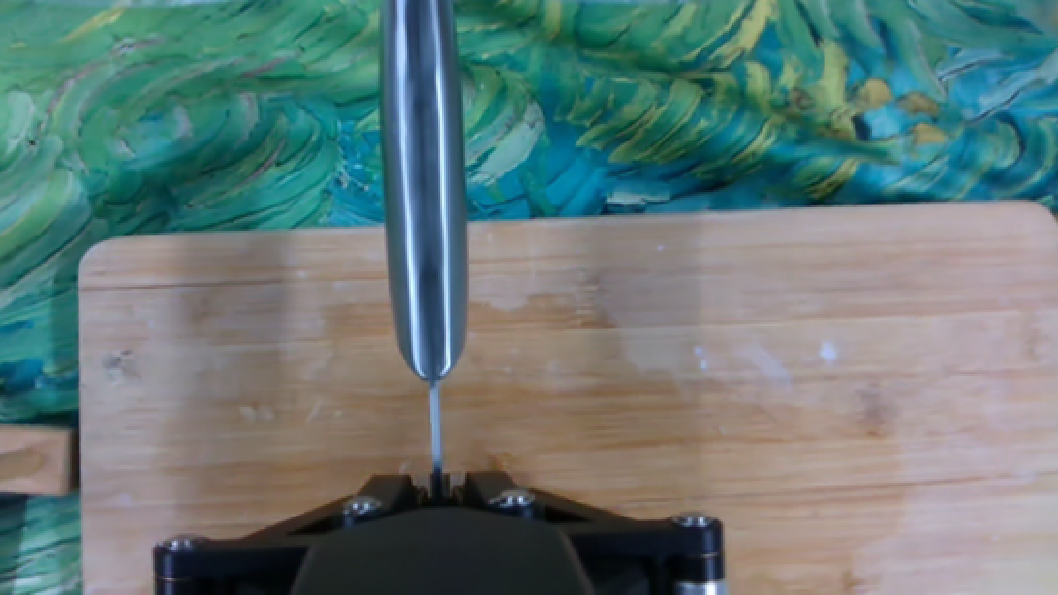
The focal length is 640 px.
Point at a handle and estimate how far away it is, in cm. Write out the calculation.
Location: (423, 107)
Endpoints: (384, 166), (462, 163)
Apparent span = √((462 - 384)² + (166 - 163)²) = 78 px
Actual span ≈ 2.0 cm
Depth = focal length × actual span / apparent span = 640 × 2.0 / 78 = 16.4 cm
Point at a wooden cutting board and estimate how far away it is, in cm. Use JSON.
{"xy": [772, 369], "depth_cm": 23.8}
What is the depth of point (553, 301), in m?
0.231
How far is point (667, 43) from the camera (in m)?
0.248
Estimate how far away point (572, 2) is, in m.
0.244
